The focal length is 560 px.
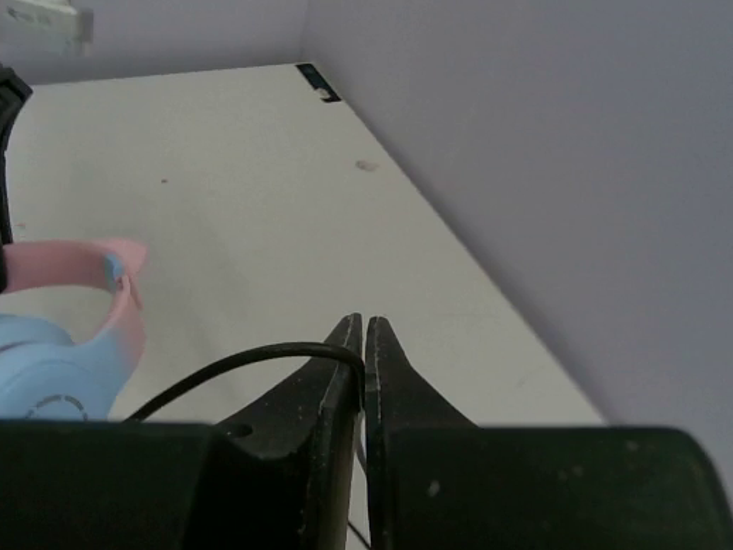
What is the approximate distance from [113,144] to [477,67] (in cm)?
47.2

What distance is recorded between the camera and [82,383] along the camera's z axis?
22.8 cm

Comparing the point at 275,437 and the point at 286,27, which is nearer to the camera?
the point at 275,437

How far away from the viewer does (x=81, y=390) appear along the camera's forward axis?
227 millimetres

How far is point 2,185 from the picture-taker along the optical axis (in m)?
0.322

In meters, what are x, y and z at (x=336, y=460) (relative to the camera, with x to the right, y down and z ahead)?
(-0.004, 0.023, 0.069)

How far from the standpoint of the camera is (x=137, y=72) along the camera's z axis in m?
0.852

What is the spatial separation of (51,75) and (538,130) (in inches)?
26.44

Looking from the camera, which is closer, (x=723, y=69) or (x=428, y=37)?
(x=723, y=69)

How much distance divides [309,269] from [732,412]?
0.466 m

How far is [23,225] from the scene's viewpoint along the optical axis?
0.610 meters

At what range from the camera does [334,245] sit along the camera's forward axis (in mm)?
702

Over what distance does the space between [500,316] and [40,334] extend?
0.560m

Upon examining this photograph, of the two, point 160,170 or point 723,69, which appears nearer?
point 723,69

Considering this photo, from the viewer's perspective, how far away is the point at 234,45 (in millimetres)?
903

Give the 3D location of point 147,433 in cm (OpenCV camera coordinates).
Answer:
(-1.4, 1.0, 3.5)

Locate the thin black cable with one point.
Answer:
[237, 359]

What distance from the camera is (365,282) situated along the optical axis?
675mm
